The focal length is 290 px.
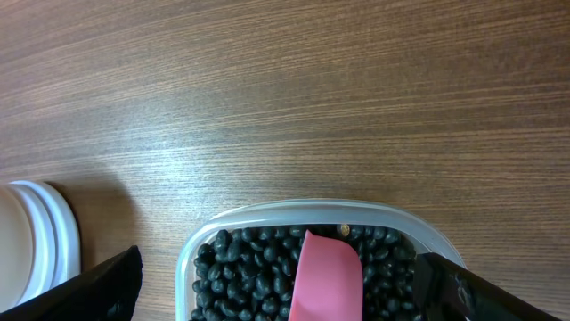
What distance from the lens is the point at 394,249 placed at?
0.559ft

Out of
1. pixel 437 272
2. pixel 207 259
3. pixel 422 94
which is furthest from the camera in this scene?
pixel 422 94

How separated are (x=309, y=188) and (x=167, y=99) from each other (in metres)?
0.165

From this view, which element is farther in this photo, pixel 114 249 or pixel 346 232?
pixel 114 249

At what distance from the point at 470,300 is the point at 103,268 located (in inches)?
3.71

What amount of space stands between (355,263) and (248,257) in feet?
0.202

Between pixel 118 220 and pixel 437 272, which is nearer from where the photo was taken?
pixel 437 272

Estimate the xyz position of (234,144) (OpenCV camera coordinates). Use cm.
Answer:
(-4.2, -1.4, 25.5)

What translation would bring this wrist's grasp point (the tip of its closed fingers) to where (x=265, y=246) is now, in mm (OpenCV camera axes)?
(-9, 17, 77)

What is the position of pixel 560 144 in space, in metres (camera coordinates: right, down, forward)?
(0.176, -0.010, 0.181)

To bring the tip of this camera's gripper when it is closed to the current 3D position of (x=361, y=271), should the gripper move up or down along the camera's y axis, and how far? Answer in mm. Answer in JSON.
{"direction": "down", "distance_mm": 26}

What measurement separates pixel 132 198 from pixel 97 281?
23.9 cm

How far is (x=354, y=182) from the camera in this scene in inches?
8.65

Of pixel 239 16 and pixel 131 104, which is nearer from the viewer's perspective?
pixel 239 16

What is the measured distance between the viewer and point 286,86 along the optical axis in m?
0.243

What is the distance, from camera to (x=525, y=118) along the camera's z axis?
0.614 feet

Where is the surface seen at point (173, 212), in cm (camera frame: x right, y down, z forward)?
(-10.2, 5.0, 27.1)

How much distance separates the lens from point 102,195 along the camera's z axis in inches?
11.84

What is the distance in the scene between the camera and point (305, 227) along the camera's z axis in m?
0.168

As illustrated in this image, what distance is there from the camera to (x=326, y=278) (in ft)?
0.475

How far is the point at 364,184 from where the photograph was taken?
217mm

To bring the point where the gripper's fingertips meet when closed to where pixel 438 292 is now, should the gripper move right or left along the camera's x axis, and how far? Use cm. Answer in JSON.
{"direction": "right", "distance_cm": 4.6}

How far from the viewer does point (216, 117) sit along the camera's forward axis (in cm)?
26.3

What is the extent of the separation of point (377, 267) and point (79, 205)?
12.18 inches

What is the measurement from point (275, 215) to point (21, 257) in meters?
0.254

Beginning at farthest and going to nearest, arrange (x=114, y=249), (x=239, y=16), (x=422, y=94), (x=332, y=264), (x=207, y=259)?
(x=114, y=249) → (x=239, y=16) → (x=422, y=94) → (x=207, y=259) → (x=332, y=264)

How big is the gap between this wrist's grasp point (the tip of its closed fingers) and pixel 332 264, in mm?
63
